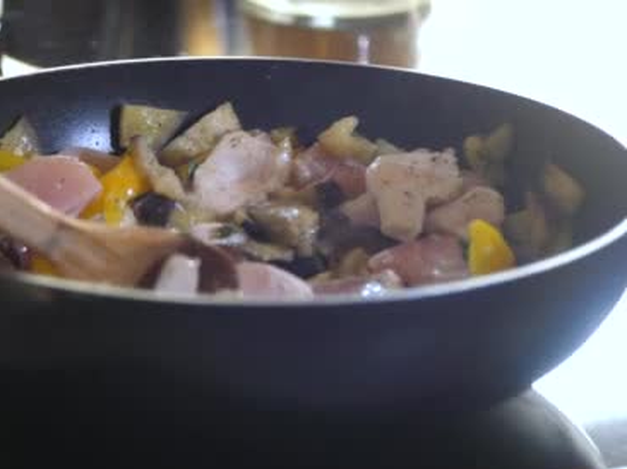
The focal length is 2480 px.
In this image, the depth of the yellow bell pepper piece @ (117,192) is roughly 0.95 meters.
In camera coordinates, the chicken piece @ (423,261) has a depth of 0.89 meters.
